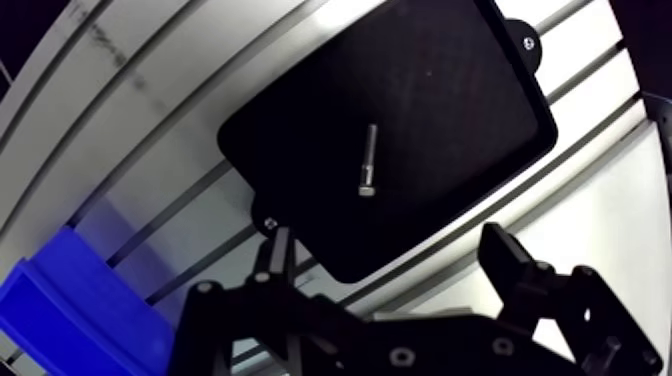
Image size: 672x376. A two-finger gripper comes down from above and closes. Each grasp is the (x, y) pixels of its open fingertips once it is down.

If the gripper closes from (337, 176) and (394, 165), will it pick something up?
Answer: Yes

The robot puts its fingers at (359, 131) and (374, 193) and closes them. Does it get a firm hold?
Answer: No

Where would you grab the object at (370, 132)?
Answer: [[347, 162], [385, 161]]

